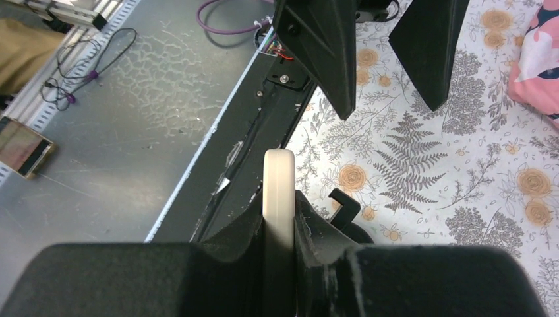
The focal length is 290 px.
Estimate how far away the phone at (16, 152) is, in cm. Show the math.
Physical size: about 7.8 cm
Endpoints: (8, 166), (30, 129)
Apparent size = sqrt((30 - 8)^2 + (166 - 129)^2) = 43 px
Depth = focal length * physical size / apparent size = 290 * 7.8 / 43 = 52.6 cm
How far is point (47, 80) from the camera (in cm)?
60.6
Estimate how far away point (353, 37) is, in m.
0.16
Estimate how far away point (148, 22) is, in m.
0.61
